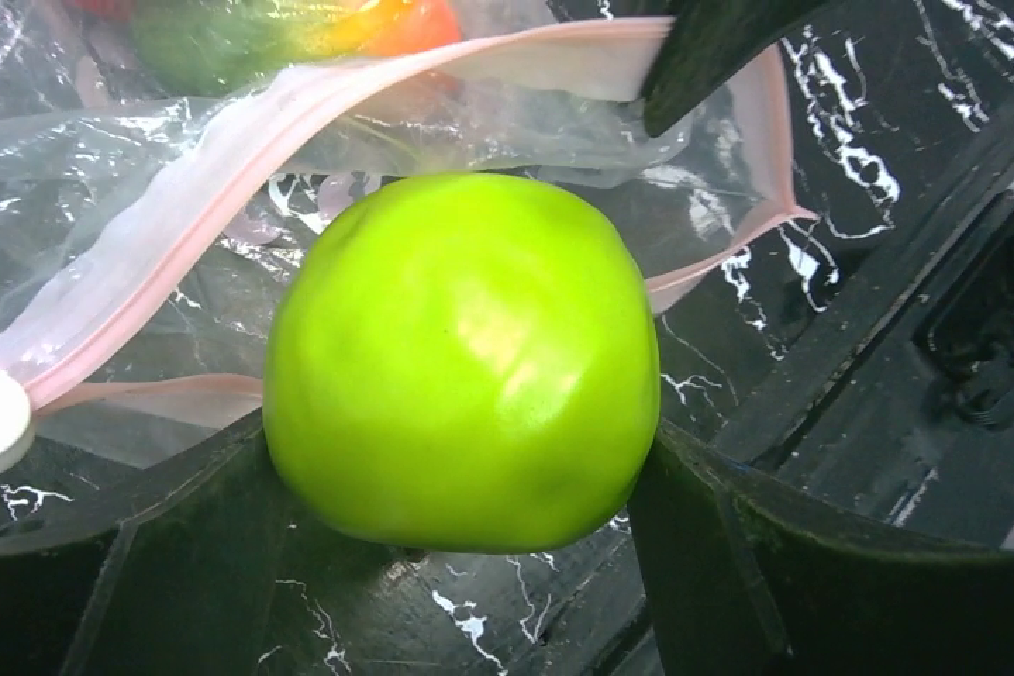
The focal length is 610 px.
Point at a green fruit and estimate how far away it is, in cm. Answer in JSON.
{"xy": [461, 366], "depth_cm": 9.0}
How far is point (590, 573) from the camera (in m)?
0.26
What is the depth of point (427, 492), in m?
0.09
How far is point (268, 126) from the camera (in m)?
0.09
